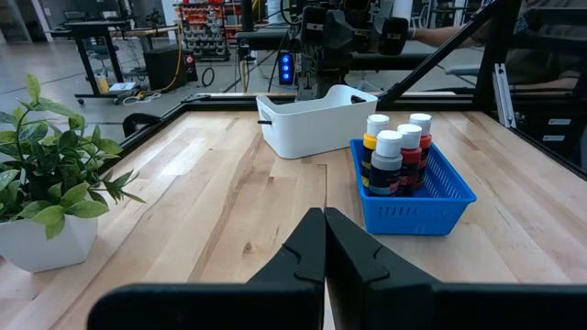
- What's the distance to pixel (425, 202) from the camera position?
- 0.289m
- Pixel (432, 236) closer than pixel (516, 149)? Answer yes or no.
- yes
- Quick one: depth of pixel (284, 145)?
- 0.489m
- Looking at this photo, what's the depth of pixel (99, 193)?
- 0.295m
